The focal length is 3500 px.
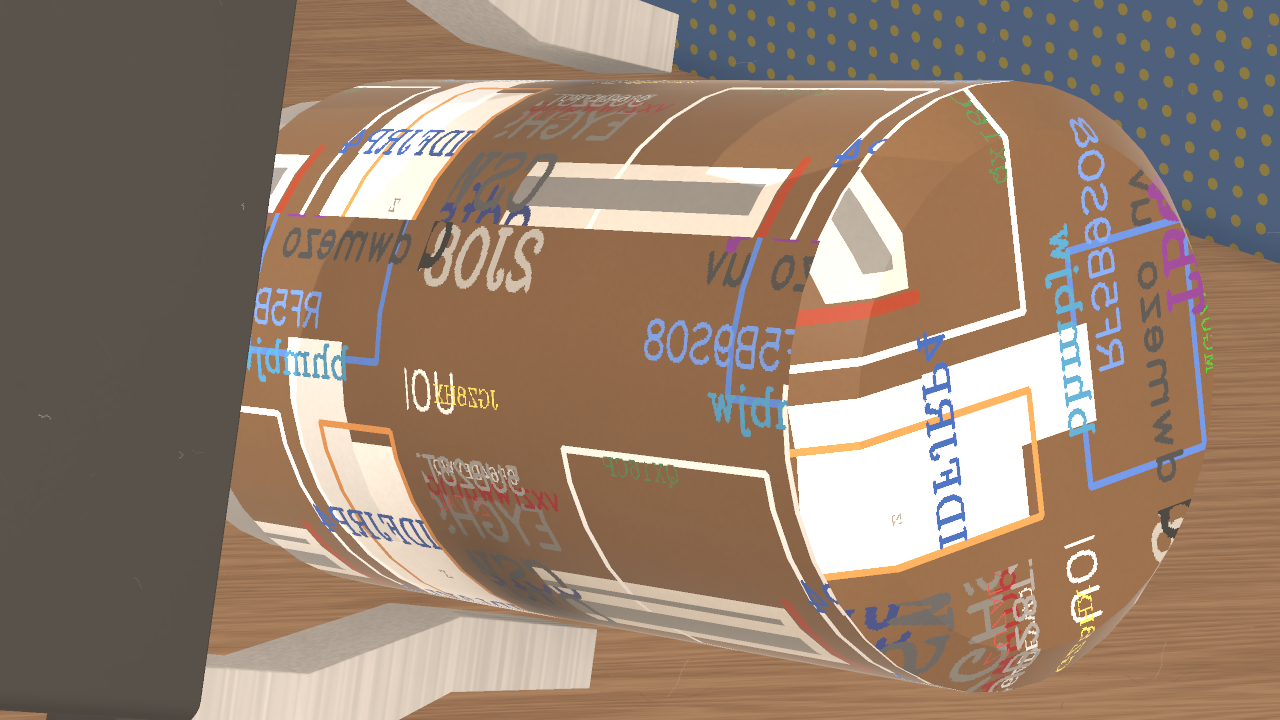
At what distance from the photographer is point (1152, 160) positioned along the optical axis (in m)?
3.131

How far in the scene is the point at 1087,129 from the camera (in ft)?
1.461

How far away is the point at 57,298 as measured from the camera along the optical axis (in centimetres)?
40.4

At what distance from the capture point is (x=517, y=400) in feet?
1.507

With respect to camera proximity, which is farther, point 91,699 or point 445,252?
point 445,252

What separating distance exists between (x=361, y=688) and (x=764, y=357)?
0.248 ft

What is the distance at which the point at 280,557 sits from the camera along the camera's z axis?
8.378ft

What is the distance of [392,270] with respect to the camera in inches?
18.97

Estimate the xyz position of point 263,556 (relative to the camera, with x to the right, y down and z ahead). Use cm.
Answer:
(-27.5, 14.3, 255.5)

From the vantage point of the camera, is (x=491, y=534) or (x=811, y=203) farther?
(x=491, y=534)

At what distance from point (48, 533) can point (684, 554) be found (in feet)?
0.277

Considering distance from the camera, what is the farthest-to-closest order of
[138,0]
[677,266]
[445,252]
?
[445,252], [677,266], [138,0]

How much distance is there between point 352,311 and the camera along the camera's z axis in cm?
48.6

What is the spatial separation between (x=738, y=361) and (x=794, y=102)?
4.3 centimetres

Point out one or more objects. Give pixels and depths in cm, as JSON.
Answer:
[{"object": "jar", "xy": [732, 363], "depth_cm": 42.8}]

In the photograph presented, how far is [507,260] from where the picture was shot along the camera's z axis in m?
0.464

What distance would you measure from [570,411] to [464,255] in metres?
0.032

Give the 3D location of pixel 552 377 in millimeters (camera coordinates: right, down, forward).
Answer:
(-11, 2, 453)
